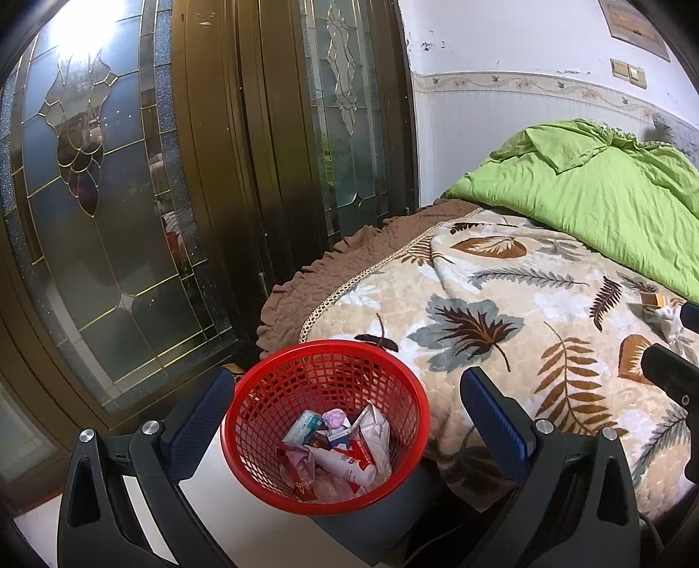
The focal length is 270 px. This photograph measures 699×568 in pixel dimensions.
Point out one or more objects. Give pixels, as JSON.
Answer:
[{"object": "red mesh basket", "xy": [306, 375]}]

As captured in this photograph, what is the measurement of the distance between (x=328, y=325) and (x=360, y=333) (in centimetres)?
5.3

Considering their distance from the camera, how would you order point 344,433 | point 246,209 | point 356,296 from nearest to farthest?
point 344,433 → point 356,296 → point 246,209

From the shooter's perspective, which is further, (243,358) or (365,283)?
(243,358)

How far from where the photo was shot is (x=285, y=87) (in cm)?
60.5

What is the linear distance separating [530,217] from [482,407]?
764 millimetres

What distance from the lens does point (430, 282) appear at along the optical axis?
40.2 cm

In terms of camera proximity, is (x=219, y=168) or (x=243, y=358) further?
(x=243, y=358)

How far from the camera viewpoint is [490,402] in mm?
80

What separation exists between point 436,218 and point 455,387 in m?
0.510

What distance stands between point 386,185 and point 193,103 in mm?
835

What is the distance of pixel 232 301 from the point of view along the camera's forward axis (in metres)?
0.739

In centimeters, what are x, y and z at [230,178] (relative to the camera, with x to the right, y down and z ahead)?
(-30.6, -29.3, 61.3)

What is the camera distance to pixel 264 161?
0.662 meters

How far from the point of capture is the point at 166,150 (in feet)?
1.530

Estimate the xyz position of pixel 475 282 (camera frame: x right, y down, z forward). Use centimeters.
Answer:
(20.4, -1.4, 39.5)

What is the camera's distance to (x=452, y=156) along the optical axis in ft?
3.573

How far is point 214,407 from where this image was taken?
0.289 feet
